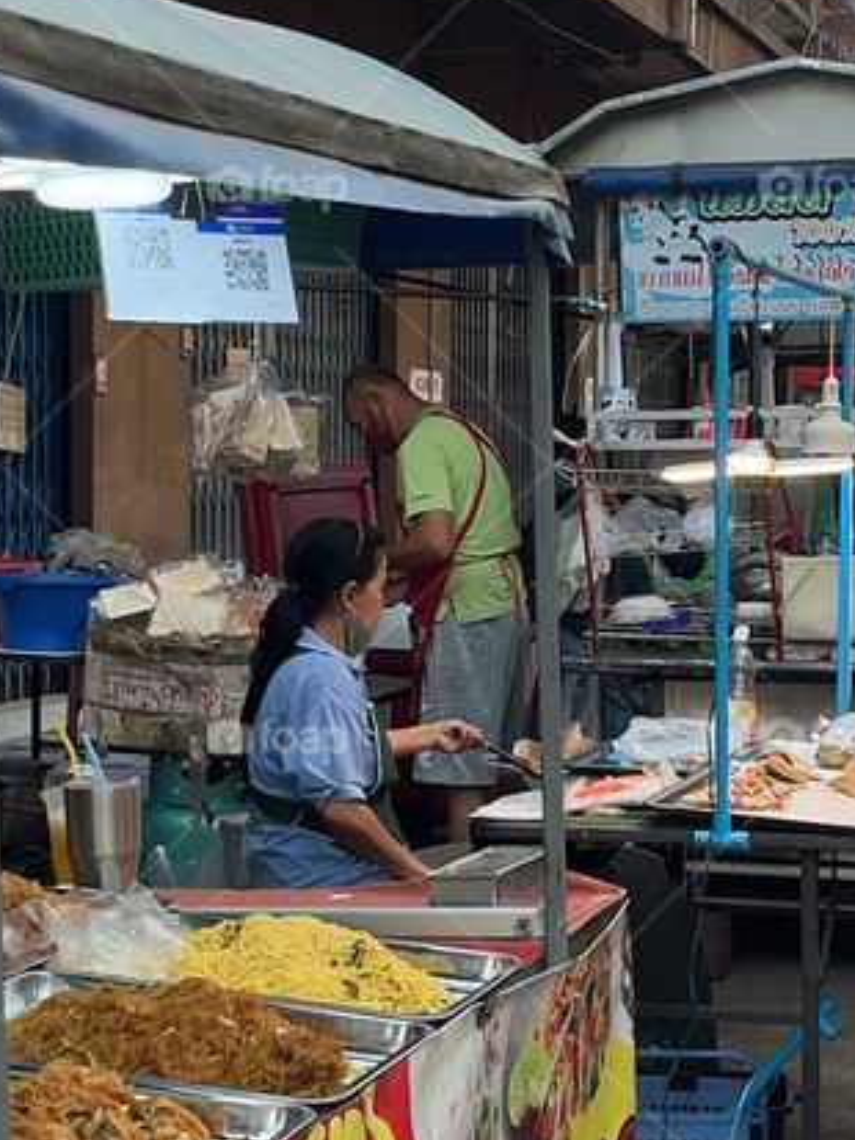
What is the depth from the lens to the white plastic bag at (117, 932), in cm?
439.1
